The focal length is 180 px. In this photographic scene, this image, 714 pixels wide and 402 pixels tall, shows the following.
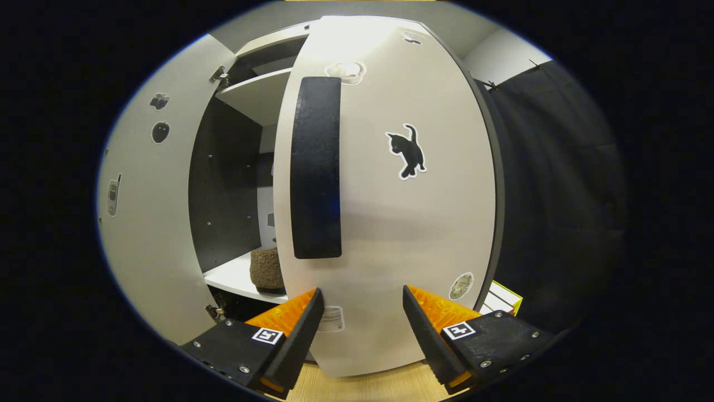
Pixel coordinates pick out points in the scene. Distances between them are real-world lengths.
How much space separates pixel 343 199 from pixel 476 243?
0.156 metres

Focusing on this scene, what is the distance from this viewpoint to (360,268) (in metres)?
0.144

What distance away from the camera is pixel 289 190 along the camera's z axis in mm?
127

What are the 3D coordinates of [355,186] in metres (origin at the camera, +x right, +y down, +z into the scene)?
(-0.002, -0.017, 0.140)

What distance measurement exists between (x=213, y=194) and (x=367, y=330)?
41.3 cm

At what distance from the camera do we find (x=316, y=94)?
0.374 ft

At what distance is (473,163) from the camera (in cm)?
15.7

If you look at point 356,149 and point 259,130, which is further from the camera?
point 259,130

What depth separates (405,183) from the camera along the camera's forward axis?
0.147m

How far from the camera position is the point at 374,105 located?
138mm

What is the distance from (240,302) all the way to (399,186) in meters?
0.501

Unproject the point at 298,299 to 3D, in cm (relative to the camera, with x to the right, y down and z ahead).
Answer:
(-4.8, 8.5, 11.7)

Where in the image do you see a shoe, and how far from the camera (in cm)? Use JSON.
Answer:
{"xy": [266, 269], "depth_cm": 22.4}

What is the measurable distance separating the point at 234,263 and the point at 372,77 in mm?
481

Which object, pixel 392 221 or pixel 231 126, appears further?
pixel 231 126

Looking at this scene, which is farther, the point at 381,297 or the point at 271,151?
the point at 271,151

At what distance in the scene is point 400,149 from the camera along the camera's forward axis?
14.4 cm

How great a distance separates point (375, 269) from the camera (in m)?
0.147
